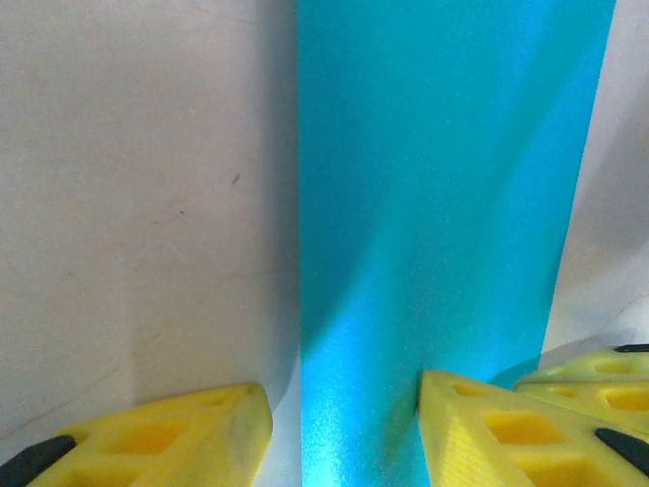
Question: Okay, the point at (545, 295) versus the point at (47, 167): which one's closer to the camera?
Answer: the point at (47, 167)

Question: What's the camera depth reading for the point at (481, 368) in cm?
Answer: 11.7 cm

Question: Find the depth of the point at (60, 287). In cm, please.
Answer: 6.6 cm

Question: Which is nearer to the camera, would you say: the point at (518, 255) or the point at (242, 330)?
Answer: the point at (242, 330)

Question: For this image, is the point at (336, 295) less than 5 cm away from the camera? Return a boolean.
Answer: false

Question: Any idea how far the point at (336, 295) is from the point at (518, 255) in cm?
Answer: 5.8 cm

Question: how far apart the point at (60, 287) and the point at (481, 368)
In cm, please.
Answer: 10.7 cm

